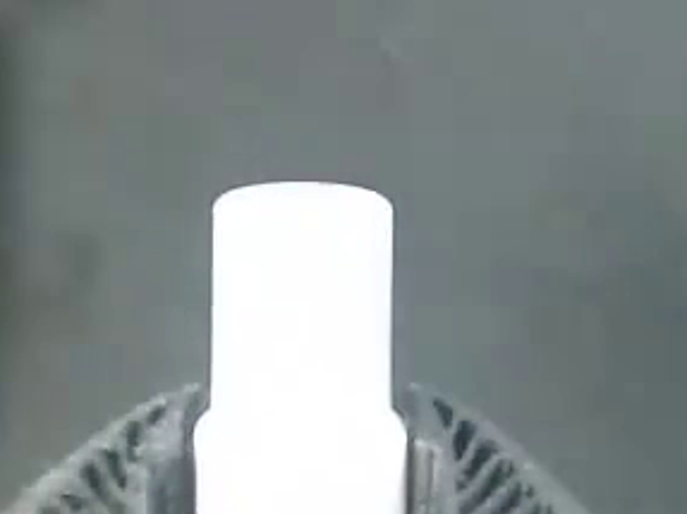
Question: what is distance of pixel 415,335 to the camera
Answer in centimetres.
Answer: 30.2 centimetres

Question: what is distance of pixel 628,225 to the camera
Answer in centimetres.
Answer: 31.6 centimetres

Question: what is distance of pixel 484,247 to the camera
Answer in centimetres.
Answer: 31.0 centimetres

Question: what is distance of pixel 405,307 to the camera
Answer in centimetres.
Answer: 30.3 centimetres

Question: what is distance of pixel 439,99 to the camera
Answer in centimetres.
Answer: 31.8 centimetres

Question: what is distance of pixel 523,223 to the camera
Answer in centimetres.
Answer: 31.3 centimetres

